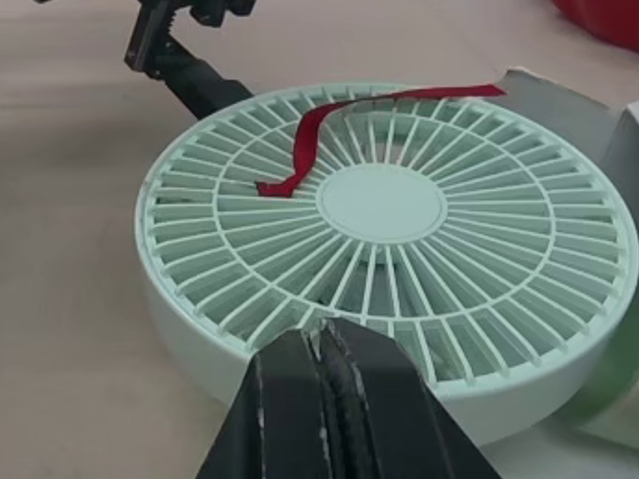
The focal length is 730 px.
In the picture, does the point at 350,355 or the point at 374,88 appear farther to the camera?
the point at 374,88

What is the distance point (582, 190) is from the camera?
0.230 m

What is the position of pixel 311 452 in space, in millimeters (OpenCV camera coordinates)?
(-1, 19, 66)

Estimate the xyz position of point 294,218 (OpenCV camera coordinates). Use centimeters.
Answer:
(-0.8, -0.6, 22.1)

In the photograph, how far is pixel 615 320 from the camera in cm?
19.3

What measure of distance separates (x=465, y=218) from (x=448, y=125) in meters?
0.049

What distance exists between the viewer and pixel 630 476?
0.239 metres

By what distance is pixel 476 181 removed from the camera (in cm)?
23.7

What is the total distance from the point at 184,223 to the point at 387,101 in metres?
0.094

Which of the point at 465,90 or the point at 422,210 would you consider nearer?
the point at 422,210

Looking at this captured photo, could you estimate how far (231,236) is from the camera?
0.211m

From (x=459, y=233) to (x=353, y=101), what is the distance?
73mm

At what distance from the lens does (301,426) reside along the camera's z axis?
6.9 cm

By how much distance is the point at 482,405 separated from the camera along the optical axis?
17.9 centimetres

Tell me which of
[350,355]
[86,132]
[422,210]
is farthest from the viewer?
[86,132]

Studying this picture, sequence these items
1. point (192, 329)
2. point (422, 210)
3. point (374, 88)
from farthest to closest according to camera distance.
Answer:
1. point (374, 88)
2. point (422, 210)
3. point (192, 329)

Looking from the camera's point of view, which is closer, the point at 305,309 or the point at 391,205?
the point at 305,309

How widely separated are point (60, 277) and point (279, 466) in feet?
0.808

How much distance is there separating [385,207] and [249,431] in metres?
0.159

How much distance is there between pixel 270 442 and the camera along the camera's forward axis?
6.6 cm

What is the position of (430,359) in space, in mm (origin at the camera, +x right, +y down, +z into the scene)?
(27, 29, 180)

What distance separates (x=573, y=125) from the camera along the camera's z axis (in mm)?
296

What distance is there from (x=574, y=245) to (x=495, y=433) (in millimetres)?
60
